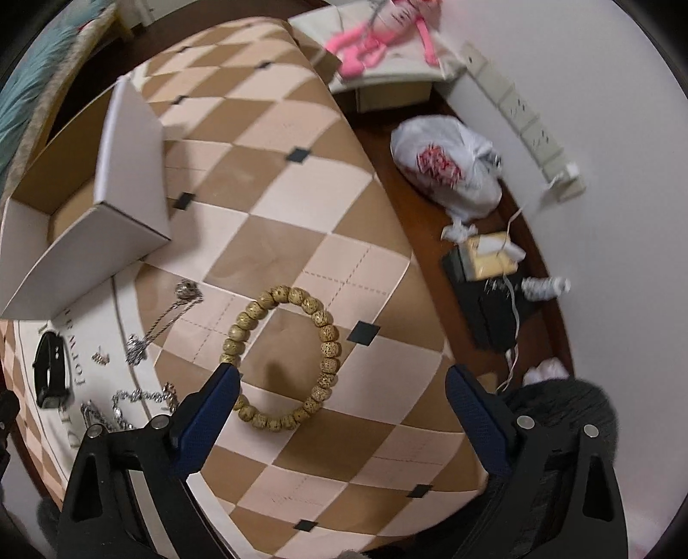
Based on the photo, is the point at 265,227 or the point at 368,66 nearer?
the point at 265,227

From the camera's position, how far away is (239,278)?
0.486 feet

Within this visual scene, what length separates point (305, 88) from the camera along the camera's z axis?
164 millimetres

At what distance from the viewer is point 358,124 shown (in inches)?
25.05

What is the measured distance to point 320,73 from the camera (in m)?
0.290

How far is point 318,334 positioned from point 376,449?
8.1 centimetres

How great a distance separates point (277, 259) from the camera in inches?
5.92

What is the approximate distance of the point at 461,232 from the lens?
59.9cm

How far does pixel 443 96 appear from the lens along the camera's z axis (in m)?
0.578

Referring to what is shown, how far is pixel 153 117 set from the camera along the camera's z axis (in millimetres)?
138

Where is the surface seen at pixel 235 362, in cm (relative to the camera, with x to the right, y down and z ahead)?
(-6.2, 4.1, 14.3)

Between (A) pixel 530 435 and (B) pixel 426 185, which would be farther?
(B) pixel 426 185

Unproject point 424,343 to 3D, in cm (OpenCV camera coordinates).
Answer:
(4.8, 3.0, 14.9)

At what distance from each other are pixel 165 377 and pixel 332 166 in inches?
6.94

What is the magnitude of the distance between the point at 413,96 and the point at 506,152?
285 mm

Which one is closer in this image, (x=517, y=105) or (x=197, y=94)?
(x=197, y=94)

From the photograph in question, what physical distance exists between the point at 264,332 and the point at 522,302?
677mm

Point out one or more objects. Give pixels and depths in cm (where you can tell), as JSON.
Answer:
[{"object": "pendant necklace", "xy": [172, 318]}, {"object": "box", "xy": [103, 241]}, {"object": "white plastic bag", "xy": [447, 172], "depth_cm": 45.9}, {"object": "wristband", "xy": [52, 370]}, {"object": "bead bracelet", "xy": [282, 359]}]
